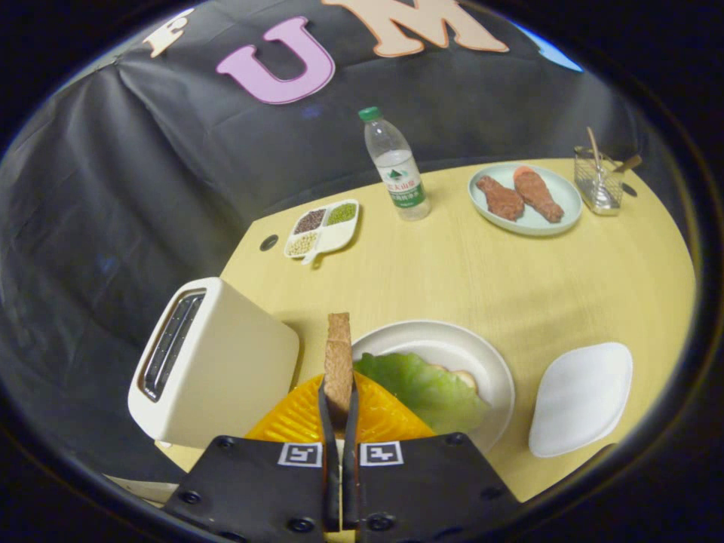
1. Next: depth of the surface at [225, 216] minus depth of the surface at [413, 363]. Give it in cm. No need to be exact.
It's 48 cm deeper.
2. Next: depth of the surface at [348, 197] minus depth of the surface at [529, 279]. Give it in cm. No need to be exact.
It's 29 cm deeper.
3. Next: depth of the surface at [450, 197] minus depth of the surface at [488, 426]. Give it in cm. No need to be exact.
It's 26 cm deeper.
